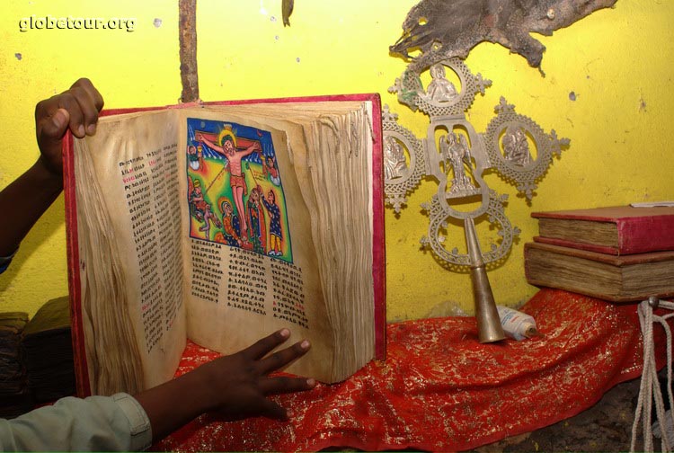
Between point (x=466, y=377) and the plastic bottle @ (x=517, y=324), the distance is 17 cm.
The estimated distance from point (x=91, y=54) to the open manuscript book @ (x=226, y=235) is 36 cm.
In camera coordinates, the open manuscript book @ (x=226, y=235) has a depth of 92 cm.
